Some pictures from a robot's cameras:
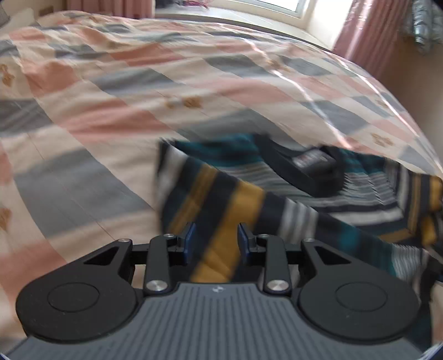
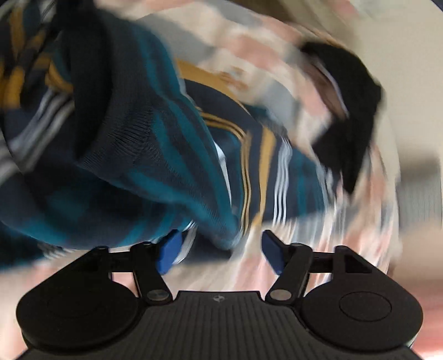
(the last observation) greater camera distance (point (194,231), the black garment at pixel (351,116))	black garment at pixel (351,116)
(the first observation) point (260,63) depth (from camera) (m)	0.51
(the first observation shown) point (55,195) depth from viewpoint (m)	0.19
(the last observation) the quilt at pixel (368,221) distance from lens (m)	0.63
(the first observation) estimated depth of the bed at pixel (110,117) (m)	0.29
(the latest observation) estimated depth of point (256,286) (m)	0.30
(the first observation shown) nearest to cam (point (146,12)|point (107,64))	point (107,64)
